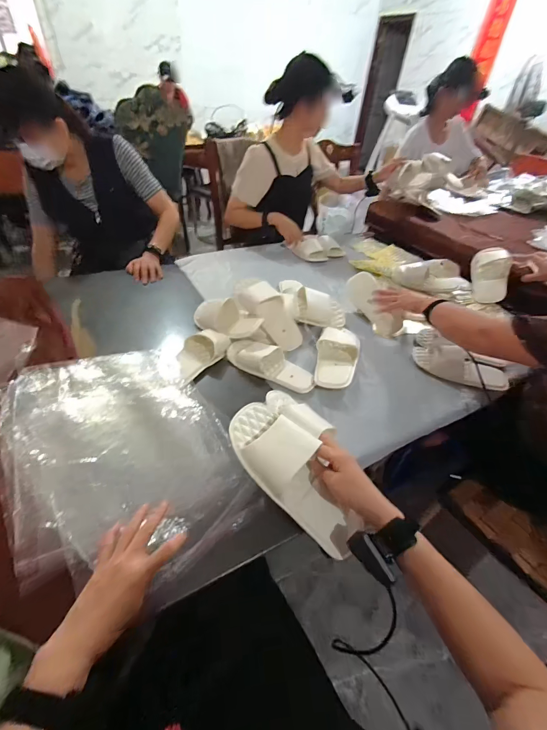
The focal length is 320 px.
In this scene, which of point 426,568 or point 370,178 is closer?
point 426,568

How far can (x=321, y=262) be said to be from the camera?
1142 mm

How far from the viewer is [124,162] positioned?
1058mm

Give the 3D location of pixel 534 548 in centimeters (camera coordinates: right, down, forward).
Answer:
(57.7, 40.6, 70.4)

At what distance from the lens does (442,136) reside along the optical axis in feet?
5.156

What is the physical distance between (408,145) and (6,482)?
6.663 ft

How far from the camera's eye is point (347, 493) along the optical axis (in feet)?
1.550

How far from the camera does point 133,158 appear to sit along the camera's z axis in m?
1.069

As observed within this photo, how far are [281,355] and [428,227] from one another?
35.89 inches

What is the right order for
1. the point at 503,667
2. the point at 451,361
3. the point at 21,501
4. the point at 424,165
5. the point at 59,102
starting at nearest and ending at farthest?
the point at 503,667
the point at 21,501
the point at 451,361
the point at 59,102
the point at 424,165

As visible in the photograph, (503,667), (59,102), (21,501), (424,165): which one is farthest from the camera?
(424,165)

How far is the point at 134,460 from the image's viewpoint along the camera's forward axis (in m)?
0.559

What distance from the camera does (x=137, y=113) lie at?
5.764ft

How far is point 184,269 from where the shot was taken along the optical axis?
3.471 ft

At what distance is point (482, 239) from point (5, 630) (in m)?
1.549

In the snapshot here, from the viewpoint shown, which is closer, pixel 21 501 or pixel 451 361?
pixel 21 501

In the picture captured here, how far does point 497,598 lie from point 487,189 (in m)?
1.725

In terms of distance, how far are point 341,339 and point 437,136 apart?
1.437m

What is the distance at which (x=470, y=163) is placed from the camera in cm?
157.2

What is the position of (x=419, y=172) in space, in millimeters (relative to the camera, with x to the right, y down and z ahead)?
(568, -752, 1244)

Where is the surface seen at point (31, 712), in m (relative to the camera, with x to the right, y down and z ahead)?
(-0.270, 0.387, 0.355)

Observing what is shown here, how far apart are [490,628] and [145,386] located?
0.647m

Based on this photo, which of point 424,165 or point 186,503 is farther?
point 424,165
